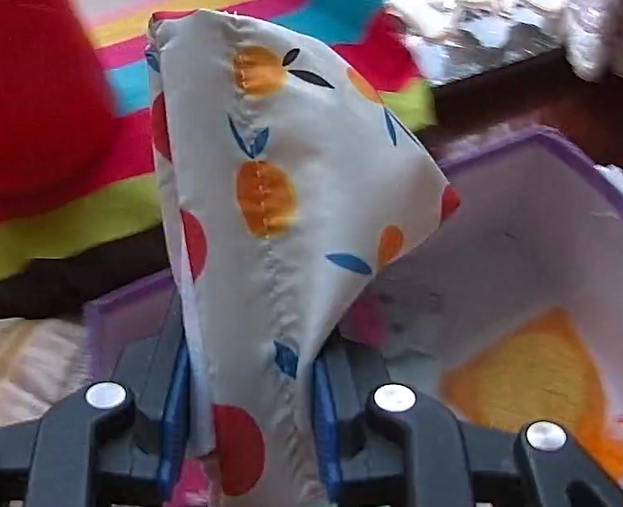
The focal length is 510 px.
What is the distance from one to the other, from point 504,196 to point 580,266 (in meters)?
0.073

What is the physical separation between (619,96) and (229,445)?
1.390 m

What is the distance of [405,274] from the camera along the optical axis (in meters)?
0.345

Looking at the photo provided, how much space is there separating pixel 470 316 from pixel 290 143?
0.278m

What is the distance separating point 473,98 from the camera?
3.772ft

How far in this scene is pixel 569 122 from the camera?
1.098 meters

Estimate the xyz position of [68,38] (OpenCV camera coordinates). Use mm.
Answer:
(-146, -128, 263)

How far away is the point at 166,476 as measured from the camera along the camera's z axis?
74 mm

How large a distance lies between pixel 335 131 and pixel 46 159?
24.3cm

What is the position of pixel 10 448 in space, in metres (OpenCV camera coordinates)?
(-0.048, 0.035, 0.070)

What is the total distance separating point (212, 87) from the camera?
0.343 feet

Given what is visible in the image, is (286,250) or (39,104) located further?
(39,104)

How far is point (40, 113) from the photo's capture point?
263mm

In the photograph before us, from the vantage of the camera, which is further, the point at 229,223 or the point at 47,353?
the point at 47,353

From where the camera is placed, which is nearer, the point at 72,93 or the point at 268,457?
the point at 268,457

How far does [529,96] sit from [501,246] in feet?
3.104

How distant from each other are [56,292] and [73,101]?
0.389ft

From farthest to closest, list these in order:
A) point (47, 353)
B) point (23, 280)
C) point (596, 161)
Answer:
point (596, 161) > point (23, 280) > point (47, 353)

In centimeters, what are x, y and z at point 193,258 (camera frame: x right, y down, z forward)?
(-2.4, 0.1, 10.1)

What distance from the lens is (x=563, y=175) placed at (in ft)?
0.958

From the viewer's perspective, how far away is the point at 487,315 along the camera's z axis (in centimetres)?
35.0

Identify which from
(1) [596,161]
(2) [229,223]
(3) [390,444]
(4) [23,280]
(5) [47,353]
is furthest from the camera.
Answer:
(1) [596,161]

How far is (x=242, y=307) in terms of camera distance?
0.326 ft
